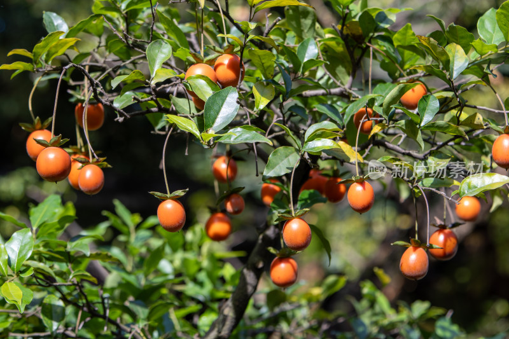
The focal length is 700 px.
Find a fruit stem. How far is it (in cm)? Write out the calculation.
Position in the image: (56, 98)
Edges: (51, 137), (64, 66)
Apparent size = √((64 - 51)² + (137 - 66)²) = 72 px
Real size ≈ 5.5 cm
Depth = focal length · real size / apparent size = 700 · 5.5 / 72 = 53.5 cm
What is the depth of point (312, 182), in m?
0.702
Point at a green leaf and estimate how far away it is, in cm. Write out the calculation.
Position in the image: (243, 136)
Edges: (219, 138), (271, 142)
Apparent size = √((271 - 219)² + (142 - 138)²) = 52 px
Real size ≈ 4.0 cm
Depth = focal length · real size / apparent size = 700 · 4.0 / 52 = 53.8 cm
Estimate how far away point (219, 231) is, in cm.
69.2
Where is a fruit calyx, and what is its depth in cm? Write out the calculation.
Position in the image: (170, 195)
Edges: (149, 193), (188, 190)
Apparent size = √((188 - 149)² + (193 - 190)²) = 39 px
Real size ≈ 3.2 cm
Depth = focal length · real size / apparent size = 700 · 3.2 / 39 = 57.4 cm
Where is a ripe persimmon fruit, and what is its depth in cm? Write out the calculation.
Position in the image: (75, 170)
Edges: (72, 187), (77, 154)
Apparent size = √((77 - 72)² + (187 - 154)²) = 33 px
Real size ≈ 3.1 cm
Depth = focal length · real size / apparent size = 700 · 3.1 / 33 = 65.8 cm
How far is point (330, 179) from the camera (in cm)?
69.1
